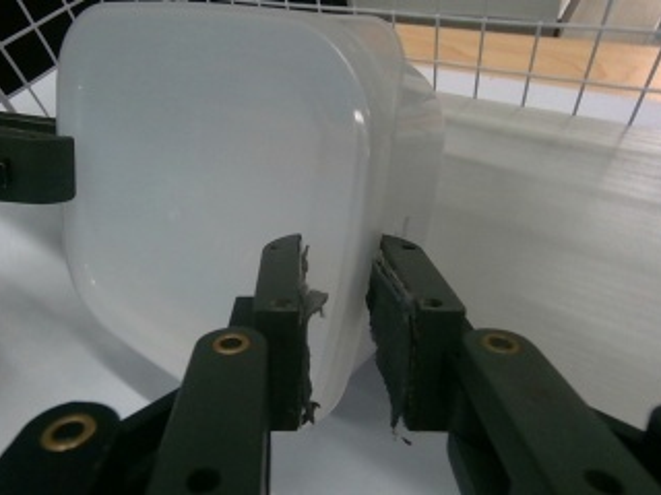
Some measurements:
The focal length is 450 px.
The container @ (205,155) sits 0.125 meters from the camera.
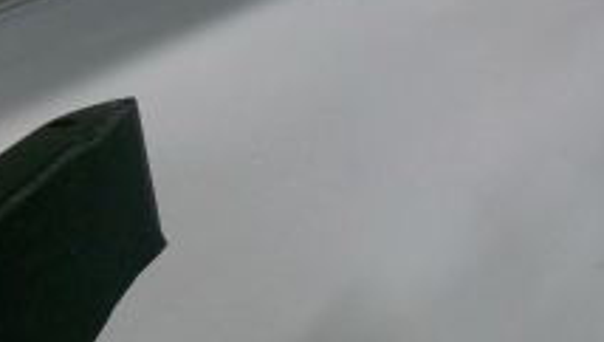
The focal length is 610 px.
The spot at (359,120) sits 0.180 meters from the camera.
